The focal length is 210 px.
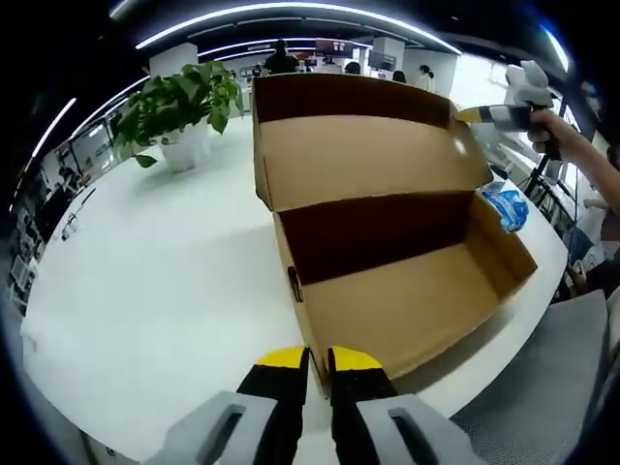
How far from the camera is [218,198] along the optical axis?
13.51 inches

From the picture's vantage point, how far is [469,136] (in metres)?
0.22

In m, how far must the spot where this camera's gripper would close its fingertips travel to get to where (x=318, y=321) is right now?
0.08

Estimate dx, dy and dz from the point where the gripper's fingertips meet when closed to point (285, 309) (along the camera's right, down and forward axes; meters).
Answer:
(-0.034, 0.012, 0.090)

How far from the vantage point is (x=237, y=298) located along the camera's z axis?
21.9cm

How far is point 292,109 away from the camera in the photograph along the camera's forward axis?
0.629ft

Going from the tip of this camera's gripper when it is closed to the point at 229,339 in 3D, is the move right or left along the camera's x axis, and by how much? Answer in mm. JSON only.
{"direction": "left", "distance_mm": 93}

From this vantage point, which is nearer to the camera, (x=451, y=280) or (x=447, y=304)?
(x=447, y=304)

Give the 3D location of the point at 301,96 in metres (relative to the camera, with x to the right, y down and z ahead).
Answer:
(-0.020, -0.178, 0.182)

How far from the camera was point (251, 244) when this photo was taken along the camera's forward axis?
27.1 centimetres

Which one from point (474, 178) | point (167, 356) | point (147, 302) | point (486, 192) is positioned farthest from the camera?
point (486, 192)

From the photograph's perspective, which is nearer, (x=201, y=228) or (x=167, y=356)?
(x=167, y=356)

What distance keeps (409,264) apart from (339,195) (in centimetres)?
13.3

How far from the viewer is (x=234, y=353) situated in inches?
7.07

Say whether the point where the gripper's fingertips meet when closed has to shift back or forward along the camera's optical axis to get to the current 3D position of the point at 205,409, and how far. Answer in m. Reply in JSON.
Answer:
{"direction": "back", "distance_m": 0.079}

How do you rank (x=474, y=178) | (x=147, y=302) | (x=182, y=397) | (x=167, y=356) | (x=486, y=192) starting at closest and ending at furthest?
(x=182, y=397) → (x=167, y=356) → (x=147, y=302) → (x=474, y=178) → (x=486, y=192)

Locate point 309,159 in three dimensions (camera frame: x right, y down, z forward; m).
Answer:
(-0.010, -0.095, 0.193)

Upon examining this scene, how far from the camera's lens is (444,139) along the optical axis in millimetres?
233

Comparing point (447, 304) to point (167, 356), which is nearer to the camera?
point (167, 356)

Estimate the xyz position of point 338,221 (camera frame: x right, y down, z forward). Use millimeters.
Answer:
(19, -31, 203)

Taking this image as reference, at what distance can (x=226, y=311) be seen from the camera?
0.21 metres

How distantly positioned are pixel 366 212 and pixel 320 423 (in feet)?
0.71

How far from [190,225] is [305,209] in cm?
23.5

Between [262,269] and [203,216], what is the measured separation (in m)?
0.17

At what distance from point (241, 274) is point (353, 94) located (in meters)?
0.27

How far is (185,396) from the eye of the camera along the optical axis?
13.9 centimetres

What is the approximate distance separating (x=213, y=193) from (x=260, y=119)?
0.22 metres
